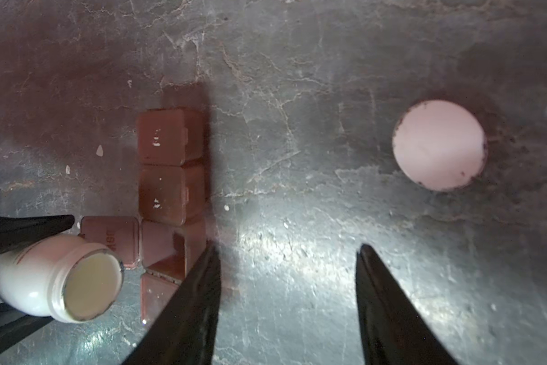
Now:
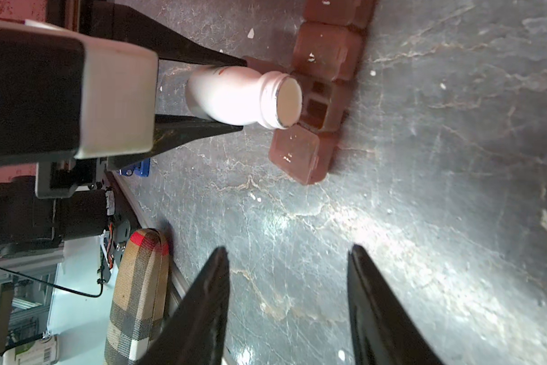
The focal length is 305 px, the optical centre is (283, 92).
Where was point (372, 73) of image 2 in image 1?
[226, 208]
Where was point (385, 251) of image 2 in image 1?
out of view
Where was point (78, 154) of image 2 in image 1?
moved
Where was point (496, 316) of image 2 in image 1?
out of view
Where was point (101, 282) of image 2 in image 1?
out of view
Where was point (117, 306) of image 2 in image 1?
out of view
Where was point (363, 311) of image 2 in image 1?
on the gripper
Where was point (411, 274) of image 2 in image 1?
out of view
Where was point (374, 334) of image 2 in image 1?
on the gripper
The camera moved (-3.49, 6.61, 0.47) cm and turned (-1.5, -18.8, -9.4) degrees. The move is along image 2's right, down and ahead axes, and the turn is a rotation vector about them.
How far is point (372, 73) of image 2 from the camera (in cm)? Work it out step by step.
Match in image 1: (226, 208)
Lens distortion: small, but non-square pixels can throw off triangulation
Depth by eye: about 17.5 cm
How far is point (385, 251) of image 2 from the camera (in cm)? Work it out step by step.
Match in image 1: out of view, so can't triangulate
Depth by eye: about 15.8 cm
